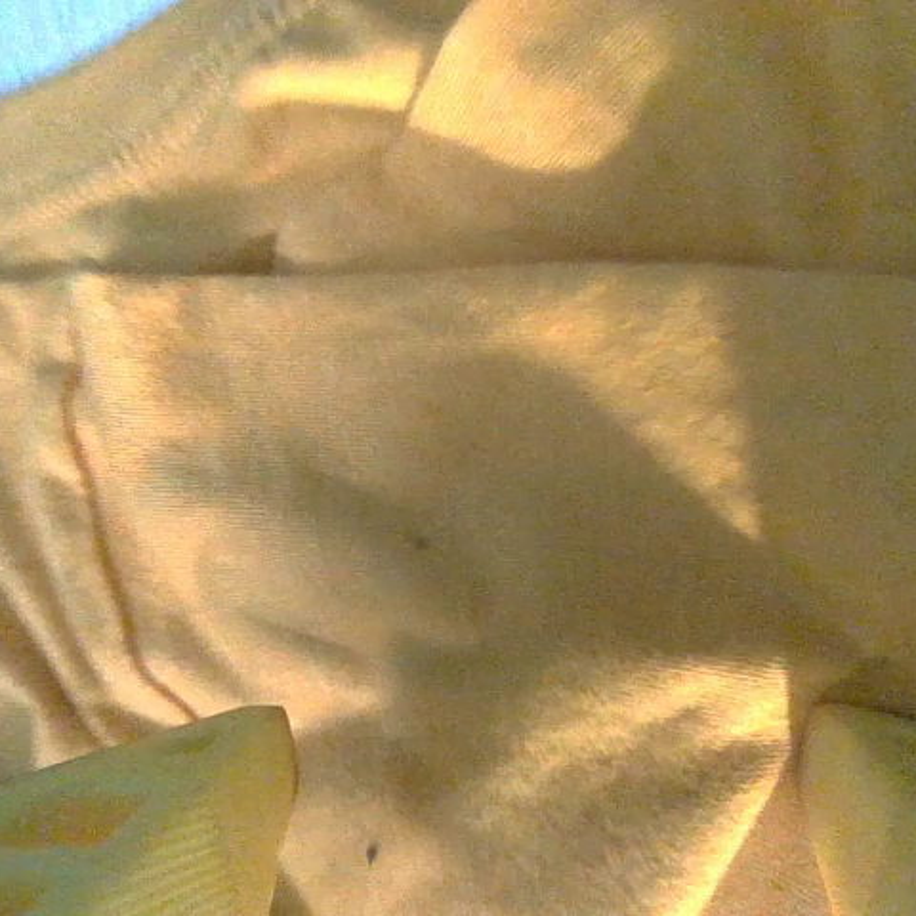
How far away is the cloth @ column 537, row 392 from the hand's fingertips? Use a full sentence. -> The gap from the gripper tips to the cloth @ column 537, row 392 is around 4.5cm.
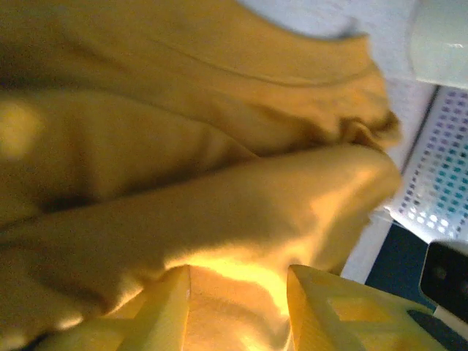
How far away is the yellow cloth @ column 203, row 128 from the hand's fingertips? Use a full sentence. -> The gap from the gripper tips to the yellow cloth @ column 203, row 128 is around 5.0cm.
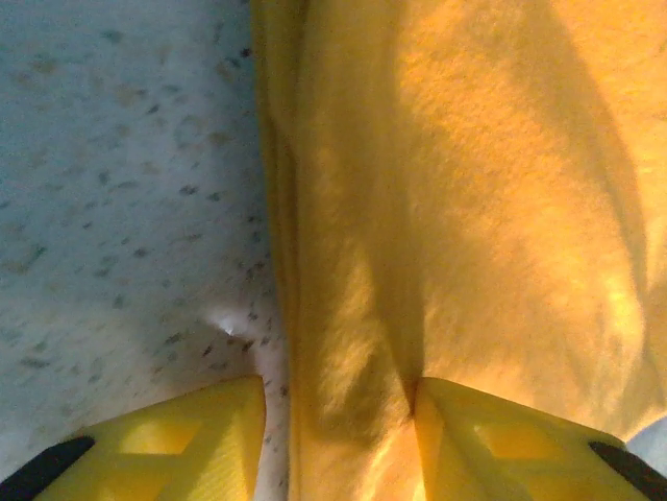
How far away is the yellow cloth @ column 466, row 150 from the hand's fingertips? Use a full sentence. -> The gap from the gripper tips to the yellow cloth @ column 466, row 150 is around 6.4cm.
